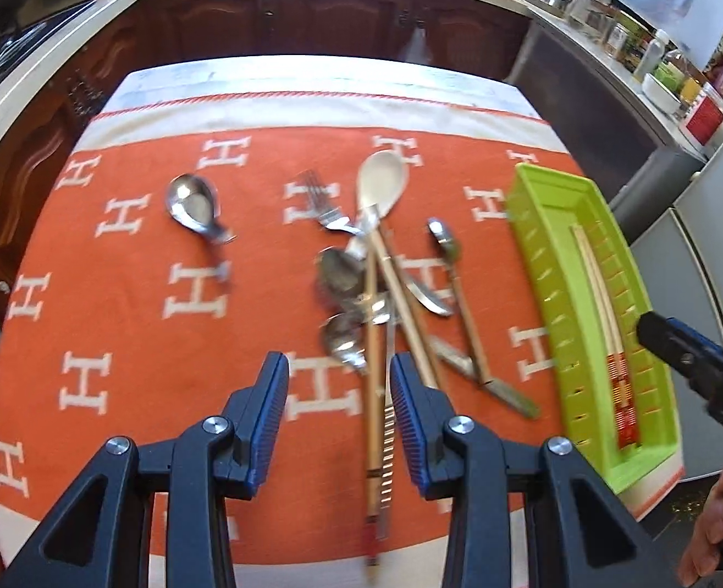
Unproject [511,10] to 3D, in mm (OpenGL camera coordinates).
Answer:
(474, 831, -672)

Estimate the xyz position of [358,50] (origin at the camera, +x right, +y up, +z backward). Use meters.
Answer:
(0.001, 0.687, -0.783)

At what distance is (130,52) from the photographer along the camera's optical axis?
0.491 m

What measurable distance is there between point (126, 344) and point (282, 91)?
33.3 centimetres

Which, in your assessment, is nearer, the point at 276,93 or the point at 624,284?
the point at 624,284

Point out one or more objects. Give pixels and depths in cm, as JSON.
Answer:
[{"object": "fork", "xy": [321, 203], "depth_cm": 27.7}, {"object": "orange cloth", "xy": [129, 363], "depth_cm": 19.3}, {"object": "wooden spoon", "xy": [382, 181], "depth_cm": 27.8}, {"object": "lone metal spoon", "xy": [195, 206], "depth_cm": 24.9}]

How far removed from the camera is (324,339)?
0.735ft

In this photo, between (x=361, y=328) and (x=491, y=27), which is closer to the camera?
(x=361, y=328)

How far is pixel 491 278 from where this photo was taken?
0.897ft

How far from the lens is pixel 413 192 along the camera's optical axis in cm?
30.1

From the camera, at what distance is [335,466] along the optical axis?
0.629ft

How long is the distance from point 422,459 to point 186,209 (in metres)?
0.257

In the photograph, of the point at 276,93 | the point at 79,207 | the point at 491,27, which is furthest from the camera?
the point at 491,27

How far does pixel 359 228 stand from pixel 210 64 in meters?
0.375

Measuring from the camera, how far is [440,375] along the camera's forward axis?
217mm

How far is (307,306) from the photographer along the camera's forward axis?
0.773ft

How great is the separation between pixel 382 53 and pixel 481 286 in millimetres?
871

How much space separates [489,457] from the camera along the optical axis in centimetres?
6.8
